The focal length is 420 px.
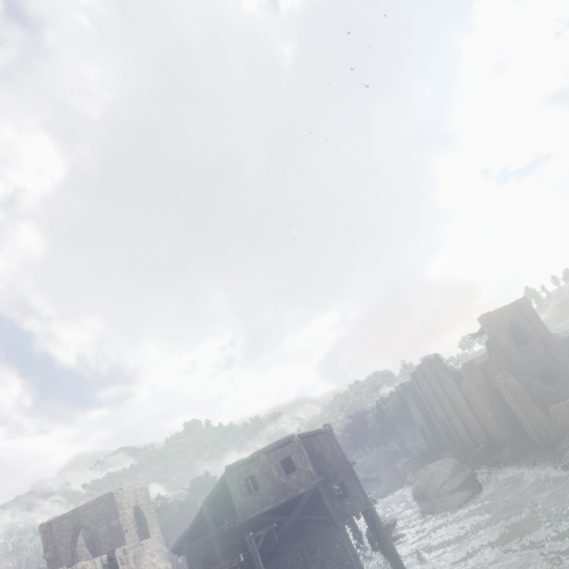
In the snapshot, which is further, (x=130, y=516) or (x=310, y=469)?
(x=130, y=516)

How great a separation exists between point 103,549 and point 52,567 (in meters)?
3.96

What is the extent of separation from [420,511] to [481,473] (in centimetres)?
746

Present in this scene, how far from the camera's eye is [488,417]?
41430mm

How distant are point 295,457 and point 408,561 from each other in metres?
12.5

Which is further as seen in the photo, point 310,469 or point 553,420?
point 553,420

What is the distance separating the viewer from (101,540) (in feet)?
107

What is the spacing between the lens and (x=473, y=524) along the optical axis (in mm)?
28643

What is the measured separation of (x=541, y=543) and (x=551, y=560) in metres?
2.61

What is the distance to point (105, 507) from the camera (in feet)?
110

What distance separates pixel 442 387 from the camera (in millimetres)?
51654

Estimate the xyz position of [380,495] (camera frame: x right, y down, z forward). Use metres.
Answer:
(14.92, 32.73, 61.94)

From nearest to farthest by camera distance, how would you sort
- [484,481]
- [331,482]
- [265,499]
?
[265,499], [331,482], [484,481]

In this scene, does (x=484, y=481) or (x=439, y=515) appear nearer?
(x=439, y=515)

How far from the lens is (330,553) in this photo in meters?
23.9

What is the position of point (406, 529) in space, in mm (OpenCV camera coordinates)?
(11241, 22538, 36307)

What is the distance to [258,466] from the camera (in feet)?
81.2

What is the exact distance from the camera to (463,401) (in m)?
46.4

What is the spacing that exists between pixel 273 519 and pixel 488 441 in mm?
30973

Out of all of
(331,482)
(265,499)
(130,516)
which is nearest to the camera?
(265,499)

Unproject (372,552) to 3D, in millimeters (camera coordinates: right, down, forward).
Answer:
(7481, 22660, 33644)

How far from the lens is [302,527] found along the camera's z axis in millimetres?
24801

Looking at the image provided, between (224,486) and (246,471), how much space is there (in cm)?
426
